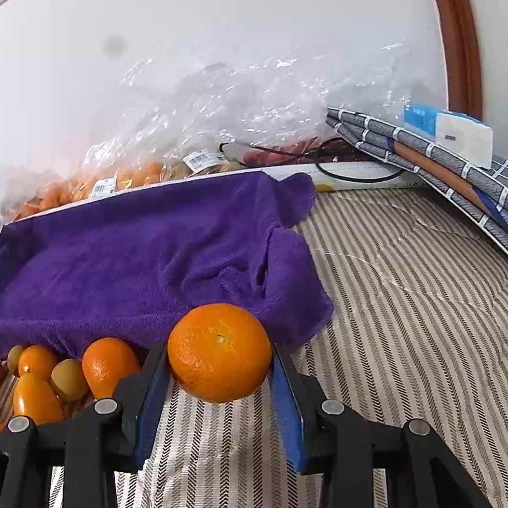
camera proximity the purple towel at <120, 266> vs the grey striped quilted cover at <436, 331> - The grey striped quilted cover
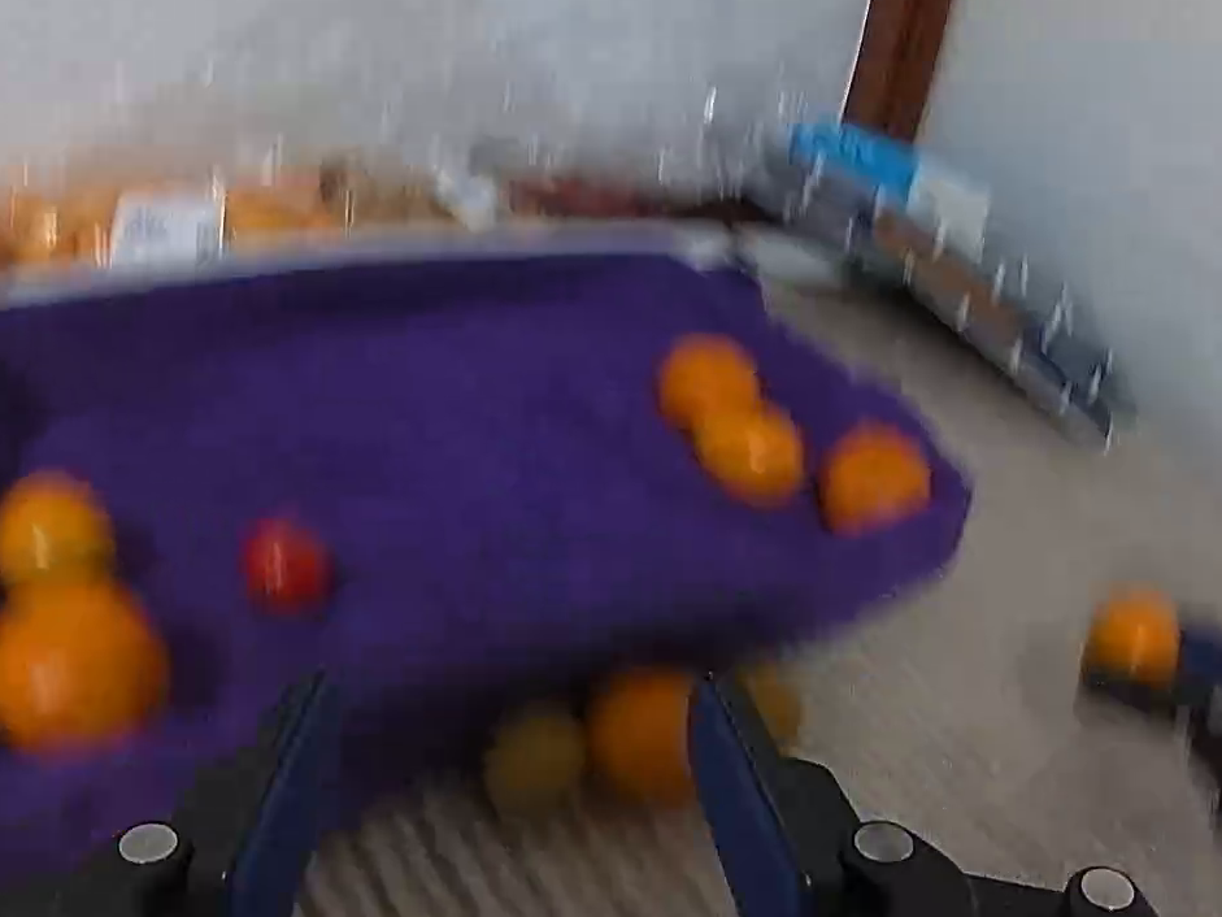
camera proximity the purple towel at <459, 424> vs the red cherry tomato at <285, 559> - The red cherry tomato
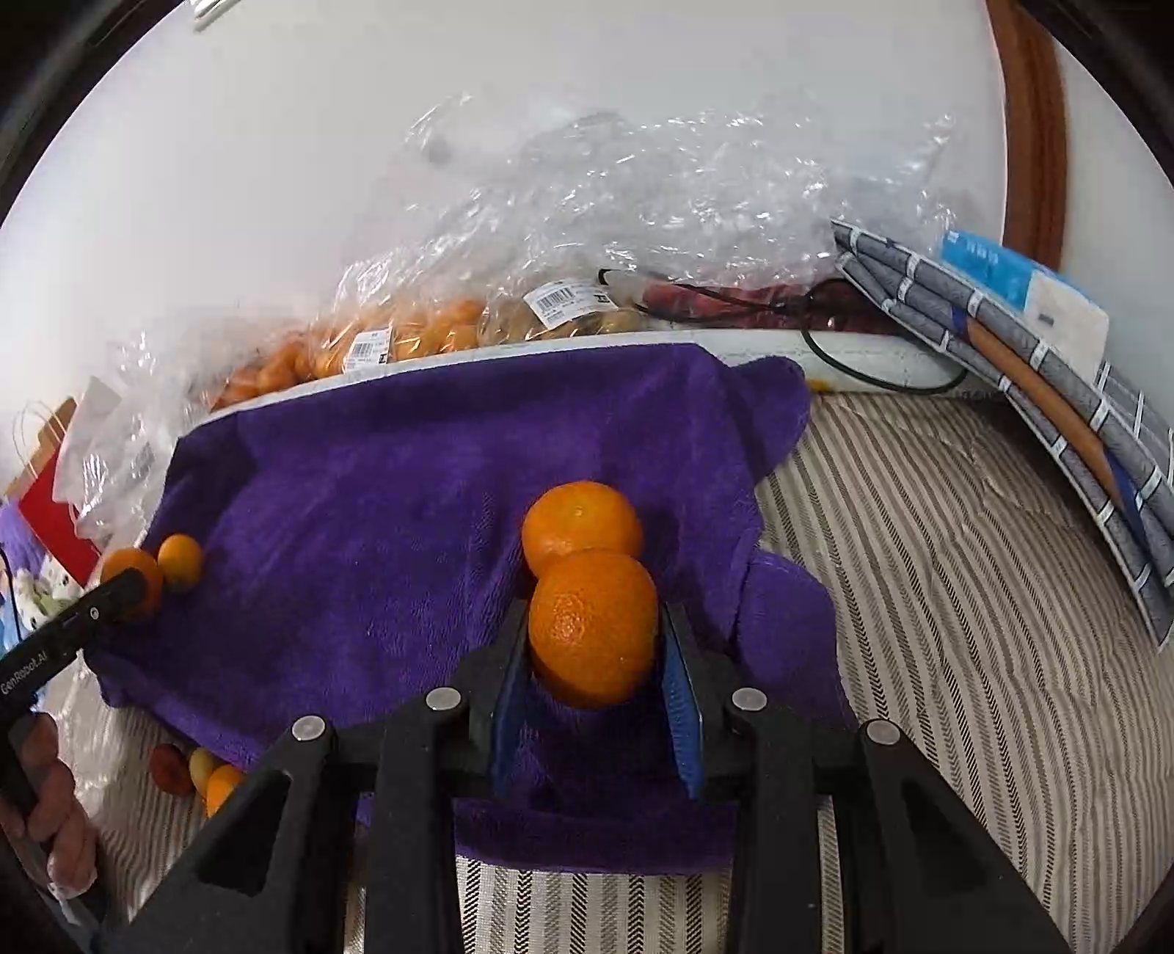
camera proximity the orange at <593, 607> vs the purple towel at <356, 521> - The orange
